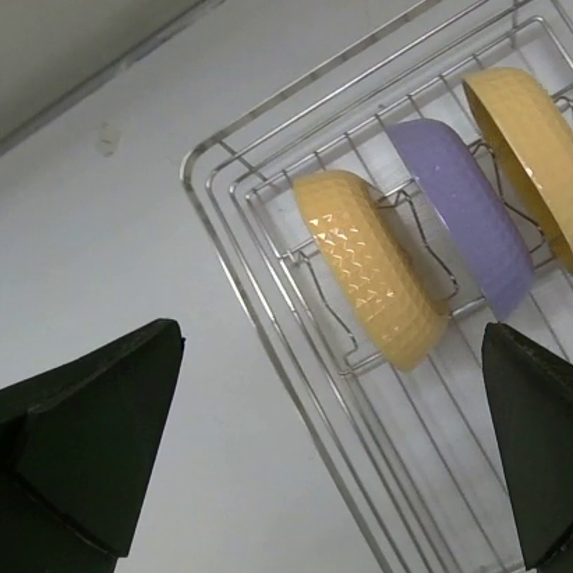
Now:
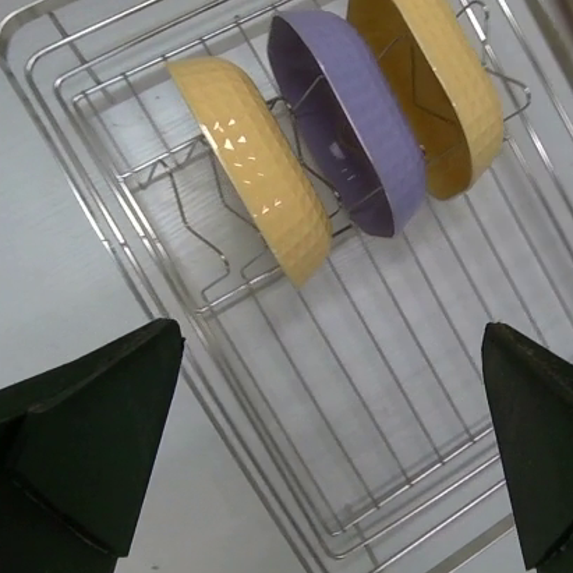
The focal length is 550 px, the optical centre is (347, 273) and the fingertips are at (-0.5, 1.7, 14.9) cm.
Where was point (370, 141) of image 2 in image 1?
[463, 240]
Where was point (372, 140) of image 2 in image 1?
[467, 238]
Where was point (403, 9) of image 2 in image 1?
[495, 114]
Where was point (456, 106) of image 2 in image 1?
[550, 204]
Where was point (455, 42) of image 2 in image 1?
[551, 137]
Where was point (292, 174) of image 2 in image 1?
[391, 273]
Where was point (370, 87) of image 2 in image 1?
[464, 189]
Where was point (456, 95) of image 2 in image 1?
[550, 193]
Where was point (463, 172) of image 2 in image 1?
[572, 260]
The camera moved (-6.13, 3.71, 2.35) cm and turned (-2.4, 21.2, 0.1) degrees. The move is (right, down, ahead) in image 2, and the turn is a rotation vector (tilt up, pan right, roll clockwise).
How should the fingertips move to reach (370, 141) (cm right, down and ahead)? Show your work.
Same point in image 1: (463, 240)
Lens distortion: small
Corrected for the turn = (463, 240) rotated by (2.4, -21.2, -0.1) degrees = (257, 217)
Parallax in x = 257 − 370 = -113 px
Pixels from centre = 257 − 347 = -90 px
Depth = (focal length × move right − pixels from centre × move ahead) ÷ parallax = (550 × (-6.13) − (-90) × 2.35) ÷ (-113) = (-3371.5 − (-211.5)) ÷ (-113) = -3160 ÷ (-113) = 28.0 cm
Right of the camera = (x − centre x) × depth ÷ focal length = (370 − 347) × 28.0 ÷ 550 = 1.2 cm
Down from the camera = (y − centre y) × depth ÷ focal length = (141 − 273) × 28.0 ÷ 550 = -6.7 cm
Offset = (right, down, depth) − fingertips = (1.2, -6.7, 28.0) − (-0.5, 1.7, 14.9) = (1.7, -8.4, 13.1) cm
Between the fingers? no
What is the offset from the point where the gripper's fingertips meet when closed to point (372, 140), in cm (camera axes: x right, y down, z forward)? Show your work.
Same point in image 1: (467, 238)
Lens distortion: small
Corrected for the turn = (467, 238) rotated by (2.4, -21.2, -0.1) degrees = (261, 215)
Parallax in x = 261 − 372 = -111 px
Pixels from centre = 261 − 347 = -86 px
Depth = (focal length × move right − pixels from centre × move ahead) ÷ parallax = (550 × (-6.13) − (-86) × 2.35) ÷ (-111) = (-3371.5 − (-202.1)) ÷ (-111) = -3169.4 ÷ (-111) = 28.6 cm
Right of the camera = (x − centre x) × depth ÷ focal length = (372 − 347) × 28.6 ÷ 550 = 1.3 cm
Down from the camera = (y − centre y) × depth ÷ focal length = (140 − 273) × 28.6 ÷ 550 = -6.9 cm
Offset = (right, down, depth) − fingertips = (1.3, -6.9, 28.6) − (-0.5, 1.7, 14.9) = (1.8, -8.6, 13.7) cm
Between the fingers? no
